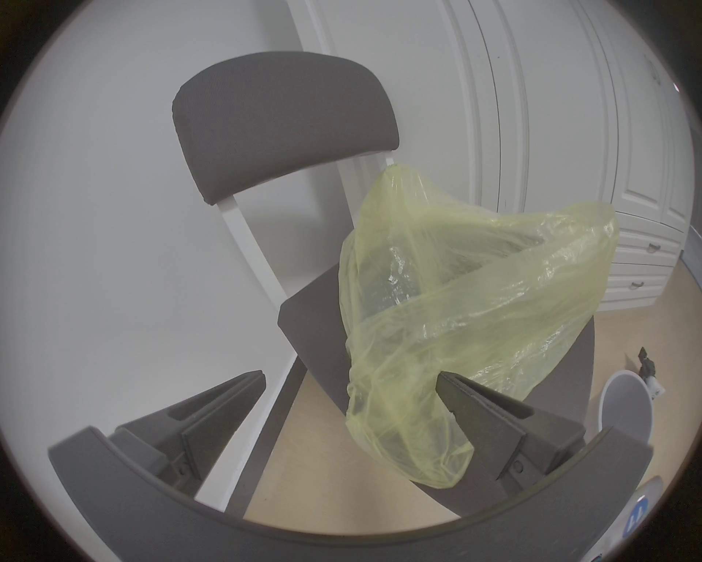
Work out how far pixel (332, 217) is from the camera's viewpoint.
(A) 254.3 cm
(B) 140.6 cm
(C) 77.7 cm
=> (C) 77.7 cm
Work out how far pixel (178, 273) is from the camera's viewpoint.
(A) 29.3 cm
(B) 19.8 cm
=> (A) 29.3 cm
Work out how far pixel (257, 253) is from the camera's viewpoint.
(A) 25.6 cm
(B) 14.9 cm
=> (A) 25.6 cm
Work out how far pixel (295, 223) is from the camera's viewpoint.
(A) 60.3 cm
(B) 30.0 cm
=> (A) 60.3 cm
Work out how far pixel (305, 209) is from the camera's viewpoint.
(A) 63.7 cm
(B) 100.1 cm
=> (A) 63.7 cm
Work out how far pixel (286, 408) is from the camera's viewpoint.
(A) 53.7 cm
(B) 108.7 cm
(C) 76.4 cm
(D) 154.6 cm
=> (A) 53.7 cm
